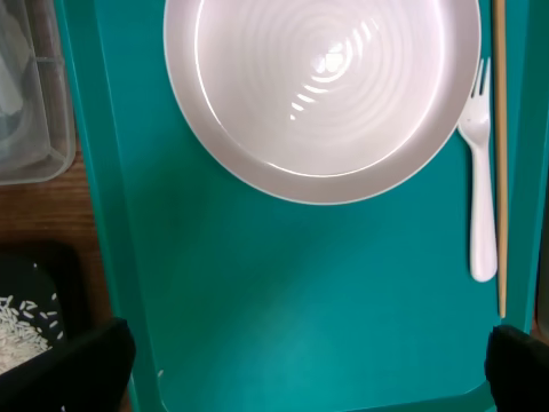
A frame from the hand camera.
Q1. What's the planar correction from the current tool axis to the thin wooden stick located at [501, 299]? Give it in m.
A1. Move 0.151 metres right and 0.122 metres down.

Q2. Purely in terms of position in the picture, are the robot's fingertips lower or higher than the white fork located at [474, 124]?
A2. In the picture, the robot's fingertips appear lower than the white fork located at [474, 124].

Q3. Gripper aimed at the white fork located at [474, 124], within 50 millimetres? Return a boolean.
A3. false

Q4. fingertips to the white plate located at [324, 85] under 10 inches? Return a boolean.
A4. true

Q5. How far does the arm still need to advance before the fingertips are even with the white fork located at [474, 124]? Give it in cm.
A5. Roughly 18.0 centimetres.

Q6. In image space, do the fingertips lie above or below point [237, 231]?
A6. In the picture, the fingertips are below point [237, 231].

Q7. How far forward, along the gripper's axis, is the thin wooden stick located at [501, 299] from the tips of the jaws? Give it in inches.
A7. Estimated 6.3 inches.

